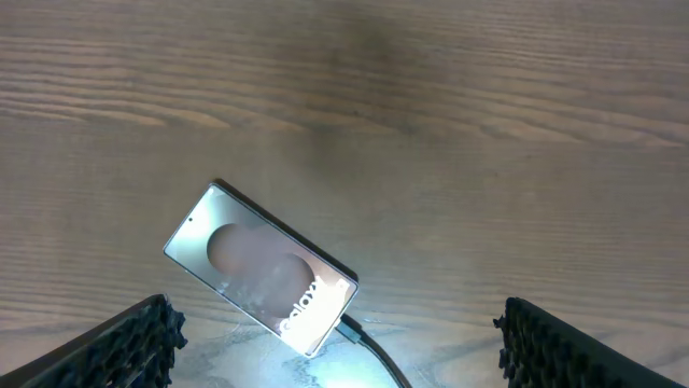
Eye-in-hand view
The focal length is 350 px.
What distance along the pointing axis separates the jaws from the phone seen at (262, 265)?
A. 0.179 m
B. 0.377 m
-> A
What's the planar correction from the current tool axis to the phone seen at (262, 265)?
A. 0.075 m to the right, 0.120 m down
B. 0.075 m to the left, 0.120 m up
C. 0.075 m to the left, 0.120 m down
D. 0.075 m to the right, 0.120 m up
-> C
